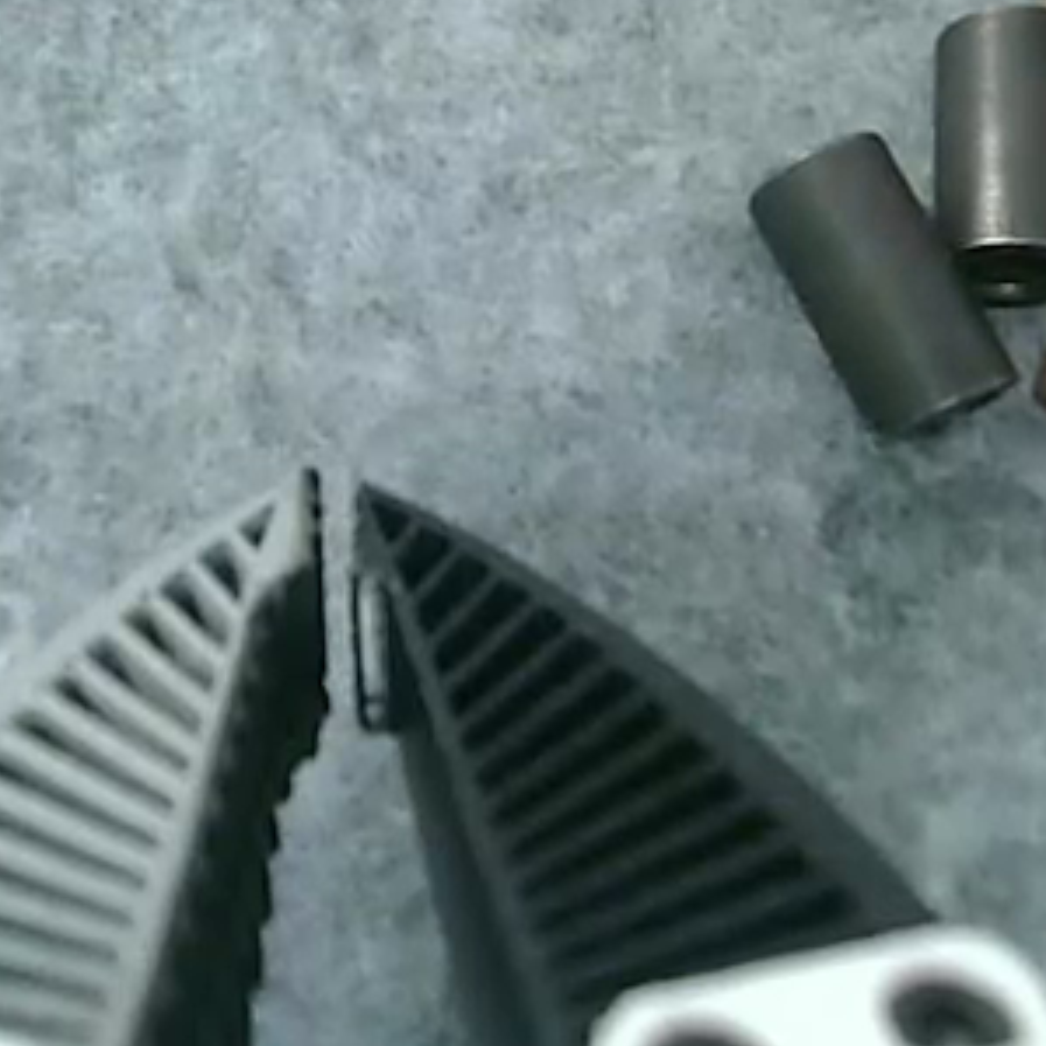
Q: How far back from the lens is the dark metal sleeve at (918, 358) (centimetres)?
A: That's 16.5 centimetres.
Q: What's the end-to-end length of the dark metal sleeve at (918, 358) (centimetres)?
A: around 3.1 centimetres
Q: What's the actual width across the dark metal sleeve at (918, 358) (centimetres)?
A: About 1.6 centimetres across.
